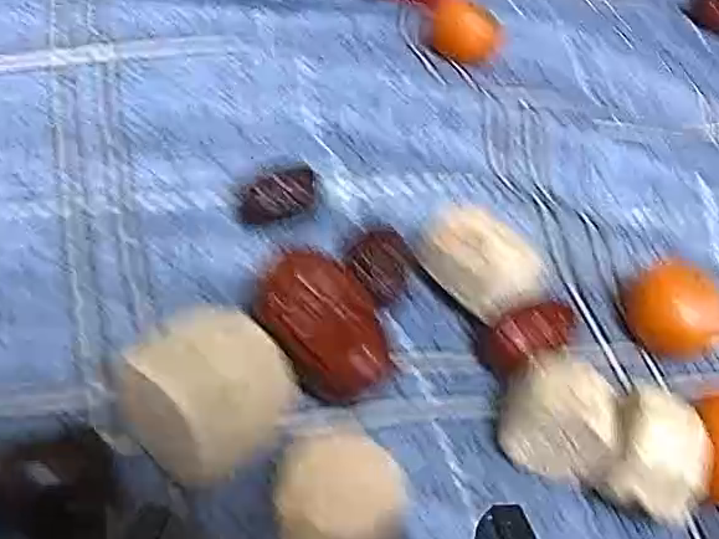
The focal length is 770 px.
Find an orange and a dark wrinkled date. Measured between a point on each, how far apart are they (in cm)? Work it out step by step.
Orange: at (676, 309), depth ≈ 22.5 cm
Dark wrinkled date: at (309, 303), depth ≈ 18.8 cm
Offset across the image ≈ 11.4 cm
Depth offset = 22.5 - 18.8 = 3.7 cm
Total distance = √(offset across the image² + depth offset²) = √(11.4² + 3.7²) = 12.0 cm
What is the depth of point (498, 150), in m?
0.284
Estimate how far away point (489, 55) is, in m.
0.327
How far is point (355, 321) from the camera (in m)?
0.187
